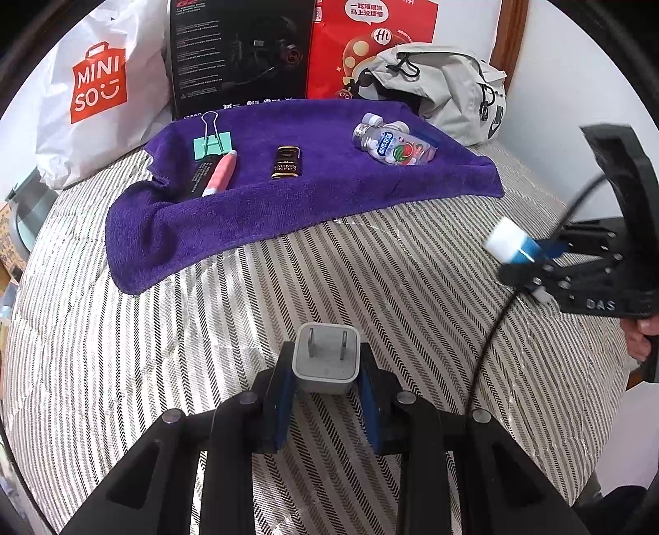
Operator: With a gradient filter shading the upper part of the frame, which of the bottle located at <390, 145> or the white charger receives heavier shading?
Robot: The bottle
Operator: If the white charger and the bottle located at <390, 145> swapped places, would the white charger look smaller to the camera afterward?
Robot: Yes
Operator: If this photo were printed as a transparency, would the purple towel located at <156, 235> appear on the right or left when viewed face-up?
Robot: Left
